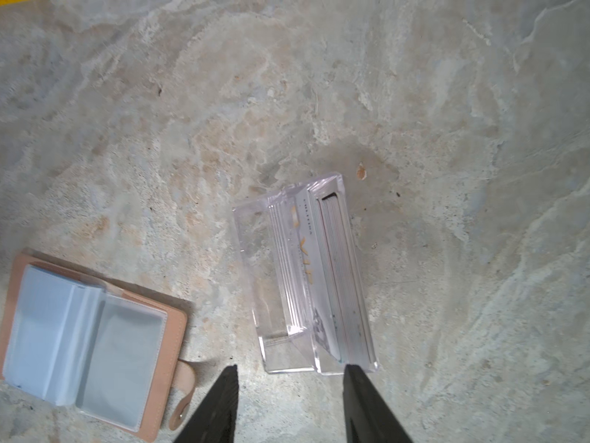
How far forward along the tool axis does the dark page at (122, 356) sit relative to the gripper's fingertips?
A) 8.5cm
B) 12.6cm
A
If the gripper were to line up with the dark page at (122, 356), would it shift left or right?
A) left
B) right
A
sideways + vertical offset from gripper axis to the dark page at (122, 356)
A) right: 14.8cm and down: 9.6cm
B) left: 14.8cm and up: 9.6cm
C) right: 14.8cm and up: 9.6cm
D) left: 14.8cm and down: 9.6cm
D
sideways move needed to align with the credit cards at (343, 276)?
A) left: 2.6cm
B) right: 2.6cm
B
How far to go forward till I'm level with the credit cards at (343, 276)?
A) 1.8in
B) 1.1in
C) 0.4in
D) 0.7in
A
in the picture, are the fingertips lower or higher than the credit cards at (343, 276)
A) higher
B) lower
B
